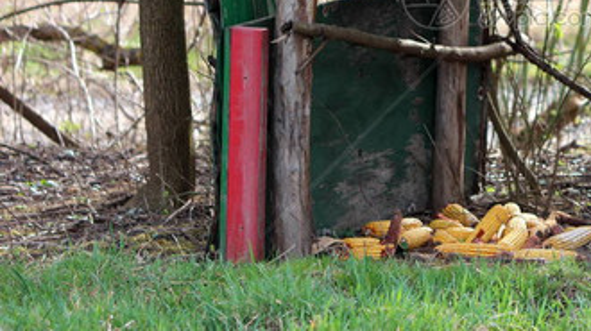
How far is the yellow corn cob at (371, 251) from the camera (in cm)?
1280.5
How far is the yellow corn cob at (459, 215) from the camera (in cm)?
1460.9
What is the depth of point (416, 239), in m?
13.094
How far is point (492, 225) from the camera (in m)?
13.492
